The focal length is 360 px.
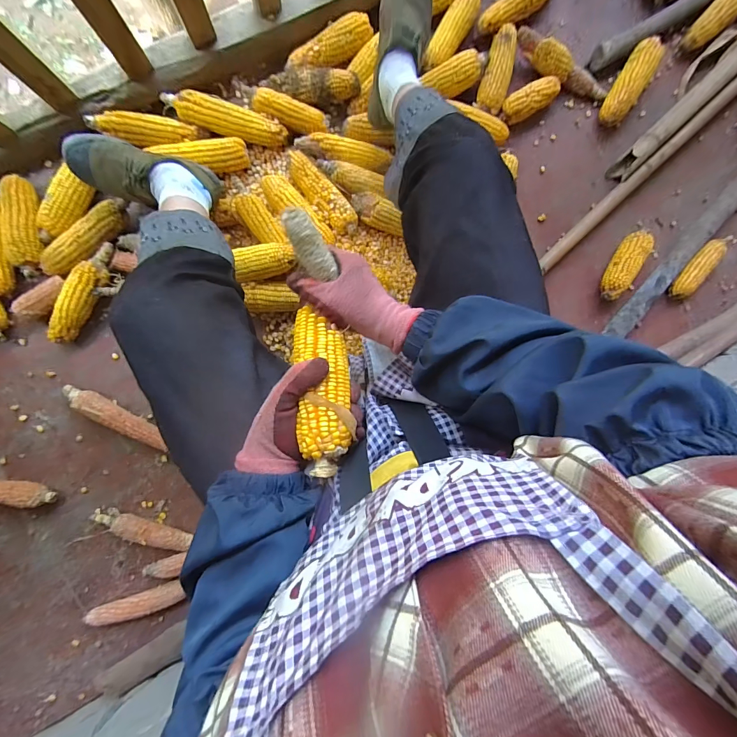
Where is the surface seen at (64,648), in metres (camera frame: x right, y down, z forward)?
(-0.582, 0.535, 0.698)

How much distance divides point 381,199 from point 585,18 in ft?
2.091

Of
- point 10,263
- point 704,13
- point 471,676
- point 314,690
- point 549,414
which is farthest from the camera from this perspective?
point 704,13

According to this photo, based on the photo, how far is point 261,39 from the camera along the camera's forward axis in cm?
69.1

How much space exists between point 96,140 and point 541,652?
2.660 ft

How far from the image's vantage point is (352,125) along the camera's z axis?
0.733 m

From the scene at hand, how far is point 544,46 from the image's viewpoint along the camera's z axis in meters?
0.748

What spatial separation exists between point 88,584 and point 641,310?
1250 millimetres

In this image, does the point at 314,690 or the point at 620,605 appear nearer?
the point at 620,605

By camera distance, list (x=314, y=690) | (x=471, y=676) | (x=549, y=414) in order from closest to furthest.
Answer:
(x=471, y=676) → (x=314, y=690) → (x=549, y=414)

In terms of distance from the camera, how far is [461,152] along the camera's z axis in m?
0.388

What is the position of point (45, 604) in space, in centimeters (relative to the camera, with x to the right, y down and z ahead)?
(-61.7, 45.0, 69.7)

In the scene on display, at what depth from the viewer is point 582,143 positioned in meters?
0.827

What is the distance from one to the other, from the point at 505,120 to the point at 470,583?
2.962 ft

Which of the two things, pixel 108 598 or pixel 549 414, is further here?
pixel 108 598

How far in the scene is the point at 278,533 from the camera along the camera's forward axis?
12.30 inches

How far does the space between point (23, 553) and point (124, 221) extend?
2.167 ft

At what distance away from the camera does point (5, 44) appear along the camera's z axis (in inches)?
20.83

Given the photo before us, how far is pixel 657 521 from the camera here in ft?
0.454

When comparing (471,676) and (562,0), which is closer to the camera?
(471,676)

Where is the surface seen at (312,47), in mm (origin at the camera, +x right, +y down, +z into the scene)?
(-110, -631, 717)

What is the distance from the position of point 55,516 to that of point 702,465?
0.957 metres

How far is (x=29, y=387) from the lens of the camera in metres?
0.693
